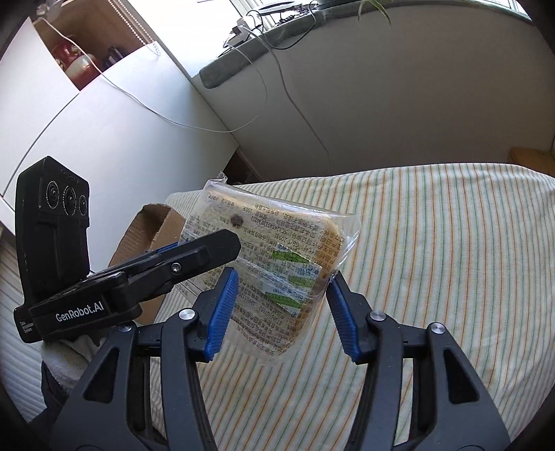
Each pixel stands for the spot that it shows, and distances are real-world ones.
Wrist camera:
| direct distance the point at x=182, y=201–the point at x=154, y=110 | 0.30 metres. |
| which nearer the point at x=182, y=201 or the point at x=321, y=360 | The point at x=321, y=360. |
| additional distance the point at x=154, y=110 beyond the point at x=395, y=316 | 0.32 metres. |
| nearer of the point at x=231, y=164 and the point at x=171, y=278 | The point at x=171, y=278. |
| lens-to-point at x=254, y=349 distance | 0.12 metres. |
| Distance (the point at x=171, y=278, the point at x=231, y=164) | 0.77 metres. |
